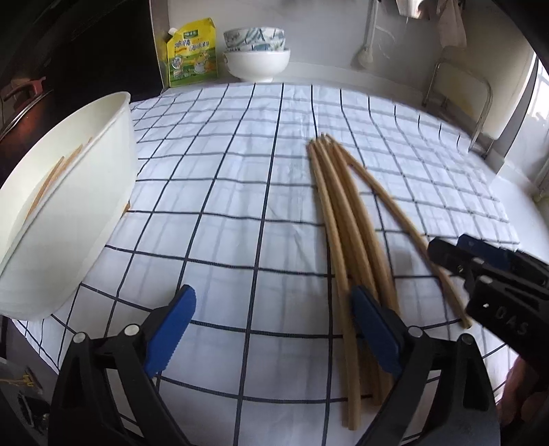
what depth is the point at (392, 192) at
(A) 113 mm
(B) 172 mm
B
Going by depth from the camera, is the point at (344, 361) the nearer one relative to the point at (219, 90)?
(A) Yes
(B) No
A
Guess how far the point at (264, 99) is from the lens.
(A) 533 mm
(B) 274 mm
B
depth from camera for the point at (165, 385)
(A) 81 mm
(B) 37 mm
A
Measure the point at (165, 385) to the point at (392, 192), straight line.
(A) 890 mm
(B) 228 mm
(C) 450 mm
B
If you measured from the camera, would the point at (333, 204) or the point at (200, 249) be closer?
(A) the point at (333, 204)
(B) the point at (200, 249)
B
